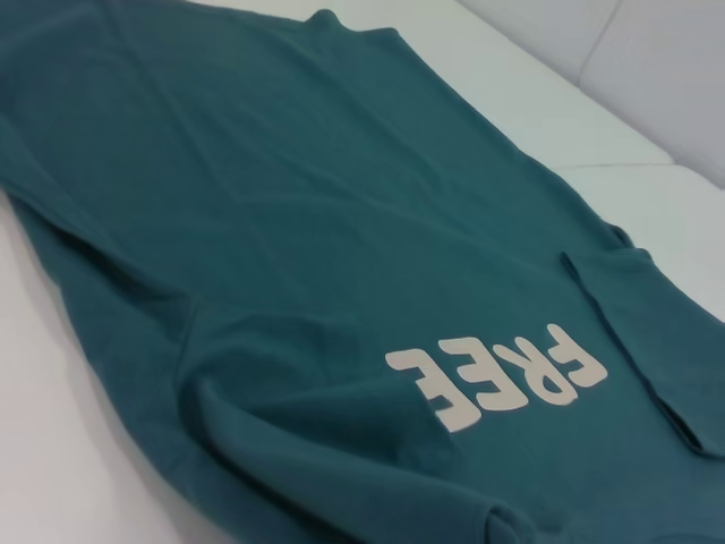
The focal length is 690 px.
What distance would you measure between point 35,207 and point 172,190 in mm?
80

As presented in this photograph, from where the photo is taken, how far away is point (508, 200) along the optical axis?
21.78 inches

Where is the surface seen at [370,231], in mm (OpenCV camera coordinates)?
(10, -29, 444)

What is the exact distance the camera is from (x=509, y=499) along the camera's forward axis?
304 mm

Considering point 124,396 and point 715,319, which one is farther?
point 715,319

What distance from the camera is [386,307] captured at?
385 millimetres

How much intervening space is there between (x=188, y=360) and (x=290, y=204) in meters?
0.17

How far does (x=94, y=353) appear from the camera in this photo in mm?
294

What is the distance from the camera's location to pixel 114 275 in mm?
332

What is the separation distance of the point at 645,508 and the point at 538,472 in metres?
0.05

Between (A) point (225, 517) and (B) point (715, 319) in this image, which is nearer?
(A) point (225, 517)

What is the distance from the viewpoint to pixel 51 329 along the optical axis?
30.0 cm

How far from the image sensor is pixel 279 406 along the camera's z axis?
293 millimetres

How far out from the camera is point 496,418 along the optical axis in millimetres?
339

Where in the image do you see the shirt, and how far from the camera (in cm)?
(283, 204), 43.8 cm

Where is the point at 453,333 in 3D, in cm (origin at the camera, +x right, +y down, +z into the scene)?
(5.5, 3.2, 38.3)

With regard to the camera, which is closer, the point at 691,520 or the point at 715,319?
the point at 691,520

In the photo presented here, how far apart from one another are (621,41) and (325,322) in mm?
736
